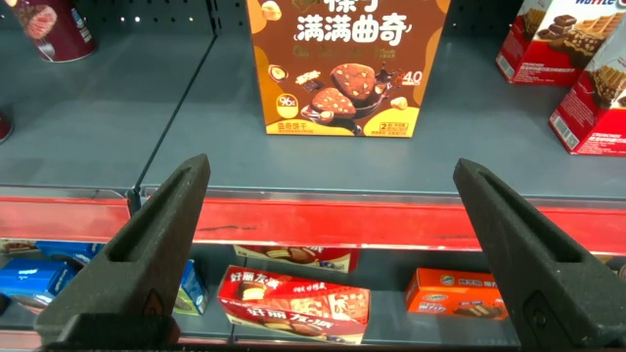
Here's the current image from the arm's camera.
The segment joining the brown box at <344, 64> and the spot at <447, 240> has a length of 0.163 meters.
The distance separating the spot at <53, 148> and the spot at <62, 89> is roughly 0.112 meters.
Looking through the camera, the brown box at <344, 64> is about 0.246 meters away.
